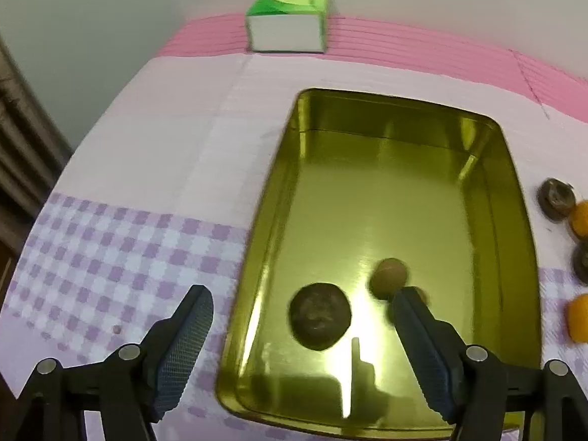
A gripper closing on the dark brown fruit at pixel (318, 309) needs an opening of about four centimetres.
Looking at the dark brown fruit at pixel (318, 309) and the tray at pixel (371, 177), what sits nearer the lens is the dark brown fruit.
Taking depth into account, the tray at pixel (371, 177) and the dark brown fruit at pixel (318, 309) are twelve centimetres apart.
